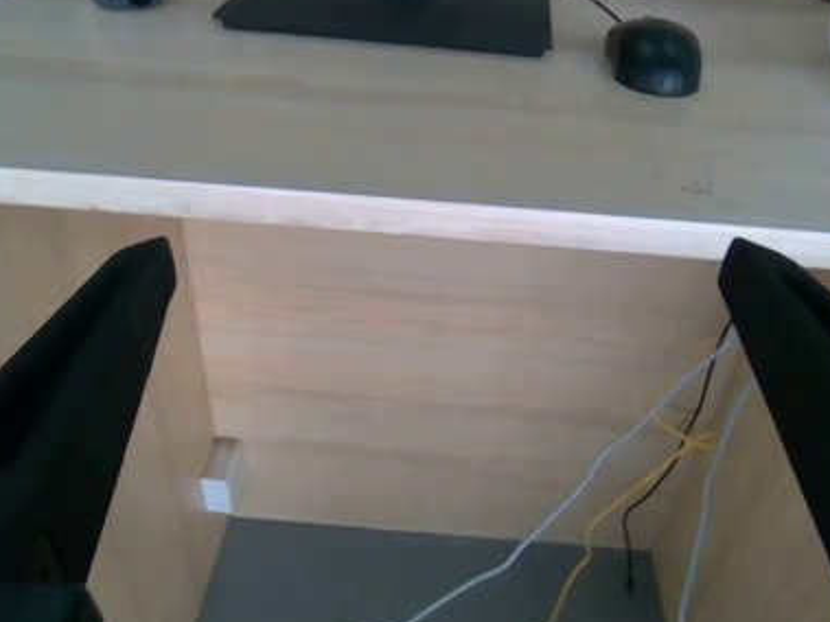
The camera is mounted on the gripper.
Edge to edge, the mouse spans 5.1 centimetres.
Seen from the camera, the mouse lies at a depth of 41.5 centimetres.
